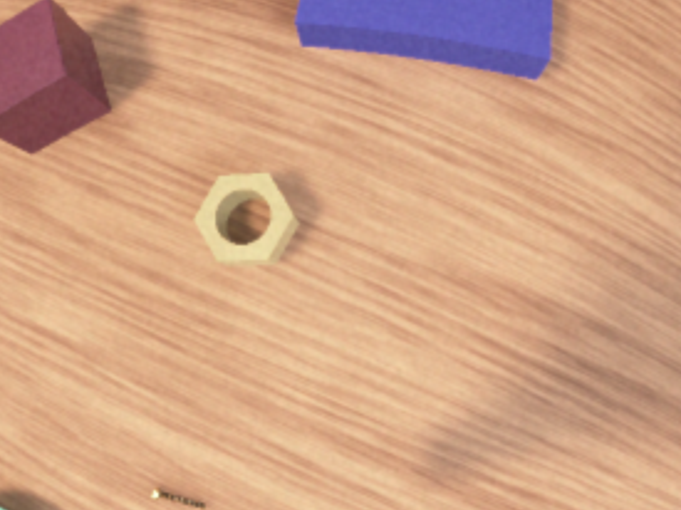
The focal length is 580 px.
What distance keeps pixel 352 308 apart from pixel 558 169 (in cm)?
10.0

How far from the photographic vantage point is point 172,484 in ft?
0.700

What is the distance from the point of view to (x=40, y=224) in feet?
0.760

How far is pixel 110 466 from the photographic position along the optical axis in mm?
216

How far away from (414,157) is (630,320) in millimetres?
108

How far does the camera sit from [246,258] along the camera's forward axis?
0.677 feet

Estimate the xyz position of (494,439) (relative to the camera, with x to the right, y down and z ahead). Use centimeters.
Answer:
(6.0, 7.0, 20.9)

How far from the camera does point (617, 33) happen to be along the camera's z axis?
0.229 metres

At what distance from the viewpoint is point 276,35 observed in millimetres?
236

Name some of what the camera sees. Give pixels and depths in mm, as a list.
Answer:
- bolt (177,498): 209 mm
- nut (229,201): 217 mm
- block (427,11): 212 mm
- cube (35,77): 195 mm

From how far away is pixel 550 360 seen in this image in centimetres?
21.2

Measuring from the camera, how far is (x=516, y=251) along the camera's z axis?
0.218 metres

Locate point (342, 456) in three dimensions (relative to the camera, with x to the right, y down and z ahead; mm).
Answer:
(1, 77, 211)
